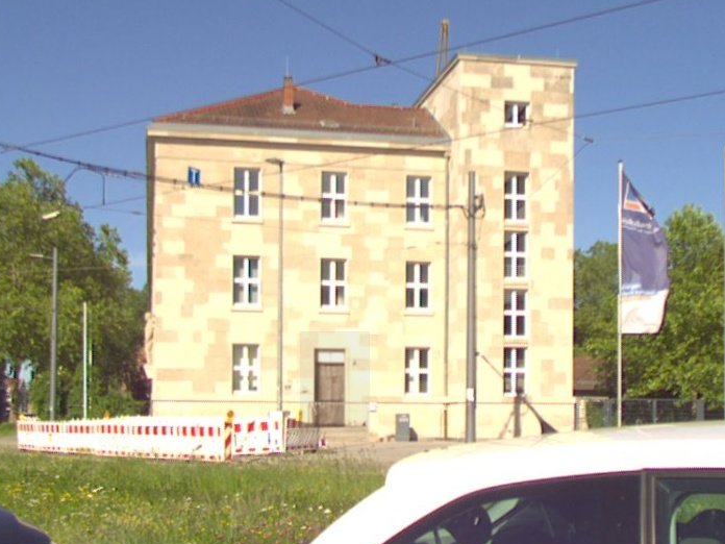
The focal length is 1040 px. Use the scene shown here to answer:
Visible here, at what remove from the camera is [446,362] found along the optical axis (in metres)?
43.5

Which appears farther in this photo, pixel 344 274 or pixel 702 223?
pixel 702 223

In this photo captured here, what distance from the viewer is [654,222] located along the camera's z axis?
2570cm

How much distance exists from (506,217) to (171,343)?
18120 millimetres

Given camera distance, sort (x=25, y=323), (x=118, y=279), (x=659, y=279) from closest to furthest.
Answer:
(x=659, y=279) < (x=25, y=323) < (x=118, y=279)

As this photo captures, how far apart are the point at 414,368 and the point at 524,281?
5.70 meters

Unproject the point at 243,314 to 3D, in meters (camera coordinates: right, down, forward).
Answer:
(-4.88, 1.68, 41.99)

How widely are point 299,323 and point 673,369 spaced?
33187 millimetres

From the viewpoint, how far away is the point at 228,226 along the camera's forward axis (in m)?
42.4

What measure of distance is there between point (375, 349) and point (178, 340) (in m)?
8.10

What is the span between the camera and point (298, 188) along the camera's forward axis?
43255mm

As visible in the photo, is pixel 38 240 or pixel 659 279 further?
pixel 38 240

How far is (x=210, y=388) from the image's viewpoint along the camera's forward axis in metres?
41.4

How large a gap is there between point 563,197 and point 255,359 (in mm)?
14291

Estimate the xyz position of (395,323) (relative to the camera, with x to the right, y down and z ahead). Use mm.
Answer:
(1323, 2096, 43332)

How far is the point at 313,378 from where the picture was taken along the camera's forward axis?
140 feet

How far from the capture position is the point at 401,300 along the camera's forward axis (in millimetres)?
43454

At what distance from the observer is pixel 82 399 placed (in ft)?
162

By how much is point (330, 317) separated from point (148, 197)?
14346 millimetres

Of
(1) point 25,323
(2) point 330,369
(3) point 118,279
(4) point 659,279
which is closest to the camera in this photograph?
(4) point 659,279

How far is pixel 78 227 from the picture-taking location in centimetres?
6631

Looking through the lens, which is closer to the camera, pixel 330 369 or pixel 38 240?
pixel 330 369

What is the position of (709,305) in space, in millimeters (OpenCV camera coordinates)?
(21165, 2113, 64573)
